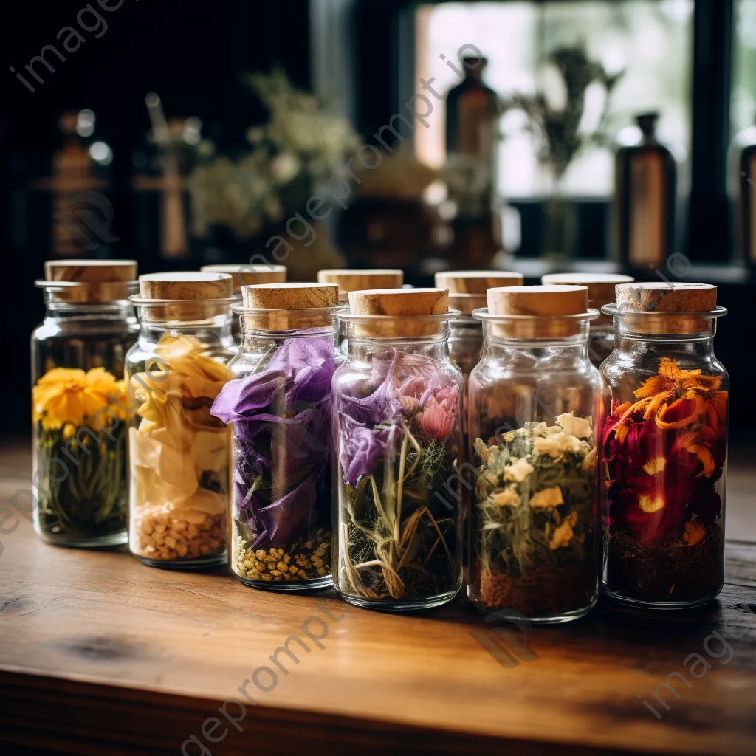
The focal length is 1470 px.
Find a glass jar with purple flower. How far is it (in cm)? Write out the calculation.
Pixel: (399, 452)
Opposite edges: (396, 608), (399, 291)
Size in the image = √((399 − 396)² + (608 − 291)²) = 317 px
Actual size ≈ 15.1 cm
Depth = focal length × actual size / size in the image = 1470 × 15.1 / 317 = 70.0 cm
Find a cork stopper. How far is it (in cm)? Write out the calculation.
Pixel: (665, 307)
Opposite edges: (617, 306), (715, 307)
Size in the image = √((715 − 617)² + (307 − 306)²) = 98 px
Actual size ≈ 4.7 cm
Depth = focal length × actual size / size in the image = 1470 × 4.7 / 98 = 70.5 cm
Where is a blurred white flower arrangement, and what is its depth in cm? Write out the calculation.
Pixel: (272, 162)
Opposite edges: (199, 236), (325, 107)
Size in the image = √((325 − 199)² + (236 − 107)²) = 180 px
Actual size ≈ 15.2 cm
Depth = focal length × actual size / size in the image = 1470 × 15.2 / 180 = 124.1 cm
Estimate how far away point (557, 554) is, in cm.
68.4
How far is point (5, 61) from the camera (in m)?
1.345
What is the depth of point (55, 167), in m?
1.291
